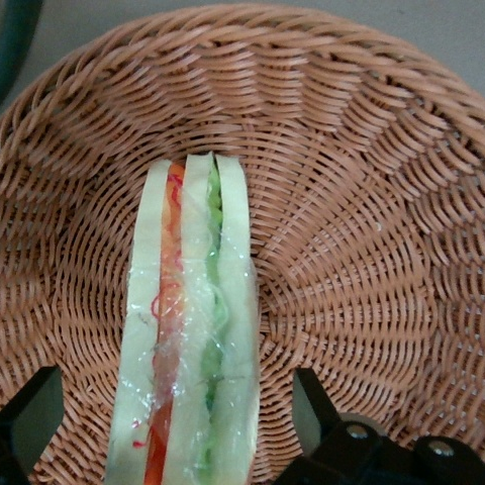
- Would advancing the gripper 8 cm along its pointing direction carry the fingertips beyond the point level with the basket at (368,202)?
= Yes.
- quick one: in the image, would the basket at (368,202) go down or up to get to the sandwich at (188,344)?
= down
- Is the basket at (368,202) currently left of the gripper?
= No.
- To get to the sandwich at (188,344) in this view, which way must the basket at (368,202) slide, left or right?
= left
